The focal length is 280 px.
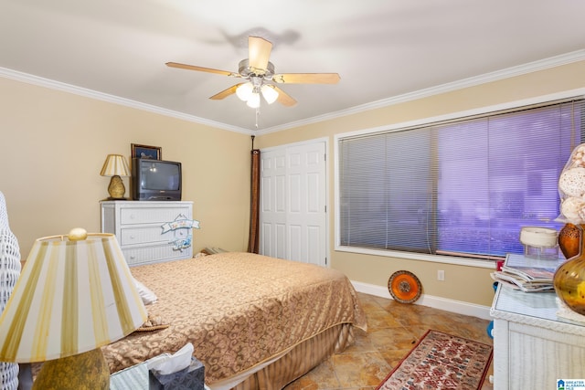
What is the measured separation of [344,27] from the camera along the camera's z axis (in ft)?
6.70

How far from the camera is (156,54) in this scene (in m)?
2.39

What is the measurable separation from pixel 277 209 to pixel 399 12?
10.9ft

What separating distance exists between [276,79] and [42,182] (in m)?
2.68

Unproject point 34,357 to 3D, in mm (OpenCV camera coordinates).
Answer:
(-494, 311, 533)

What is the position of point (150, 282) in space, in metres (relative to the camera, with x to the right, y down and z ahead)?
(-1.03, 0.64, 2.03)

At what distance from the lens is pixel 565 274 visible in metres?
0.91

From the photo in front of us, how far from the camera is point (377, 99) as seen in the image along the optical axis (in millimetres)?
3486

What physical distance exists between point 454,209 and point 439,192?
0.25 metres

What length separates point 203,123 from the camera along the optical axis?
4.27 metres

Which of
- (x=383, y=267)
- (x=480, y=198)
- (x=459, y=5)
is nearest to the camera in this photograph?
(x=459, y=5)

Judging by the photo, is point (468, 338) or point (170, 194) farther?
point (170, 194)

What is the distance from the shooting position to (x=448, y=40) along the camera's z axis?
222 centimetres

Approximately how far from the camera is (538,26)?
2047 mm

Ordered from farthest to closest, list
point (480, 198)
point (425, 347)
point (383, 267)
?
1. point (383, 267)
2. point (480, 198)
3. point (425, 347)

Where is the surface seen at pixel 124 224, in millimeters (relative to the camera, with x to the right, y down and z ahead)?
(-1866, 325, 3102)

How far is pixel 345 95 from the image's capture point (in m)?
3.34

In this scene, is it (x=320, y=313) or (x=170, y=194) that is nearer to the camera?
(x=320, y=313)

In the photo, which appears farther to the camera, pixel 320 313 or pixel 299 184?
pixel 299 184

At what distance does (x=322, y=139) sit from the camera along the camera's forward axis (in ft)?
13.6

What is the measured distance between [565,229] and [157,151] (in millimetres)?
4063

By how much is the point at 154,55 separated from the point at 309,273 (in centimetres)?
228

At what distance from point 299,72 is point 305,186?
76.6 inches
